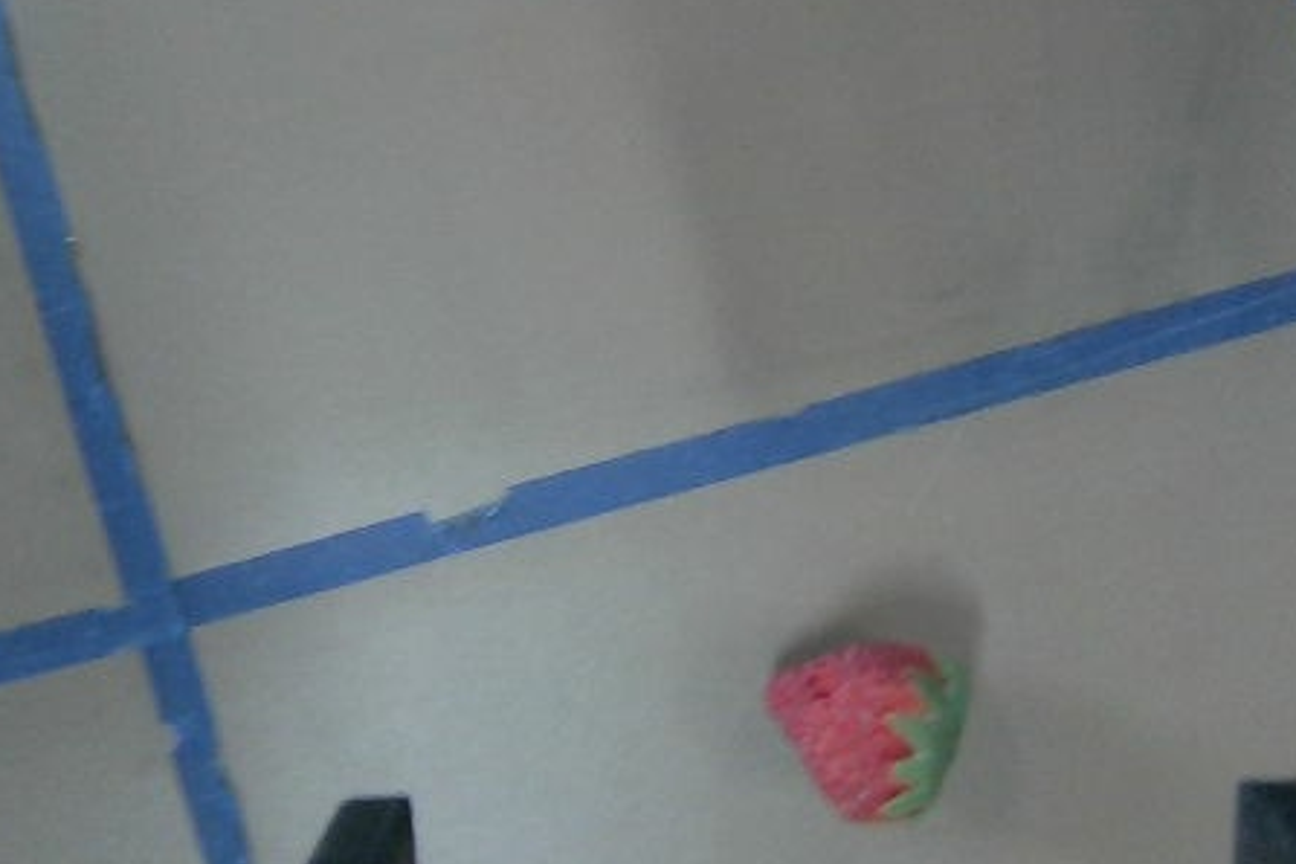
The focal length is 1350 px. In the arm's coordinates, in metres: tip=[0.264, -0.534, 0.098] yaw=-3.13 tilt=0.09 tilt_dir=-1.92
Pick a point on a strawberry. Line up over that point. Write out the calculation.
Strawberry: pixel (868, 714)
Going straight down, the gripper lands at: (767, 623)
Error right in the picture ≈ 0.015 m
Error up in the picture ≈ -0.010 m
Picture right, in the arm's axes = (cos(yaw), sin(yaw)) = (cos(-3.13), sin(-3.13)) = (-1.000, -0.012)
Picture up, in the arm's axes = (-sin(yaw), cos(yaw)) = (0.012, -1.000)
Move = error right × picture right + error up × picture up = 0.015 × (-1.000, -0.012) + (-0.010) × (0.012, -1.000) = (-0.015, 0.010) m
New position = tip + move = (0.264, -0.534) + (-0.015, 0.010) = (0.249, -0.524) m
Length of the move = √((-0.015)² + 0.010²) = 0.018 m
Lined up before the move (within 0.02 m)? 0.018 < 0.02, so yes
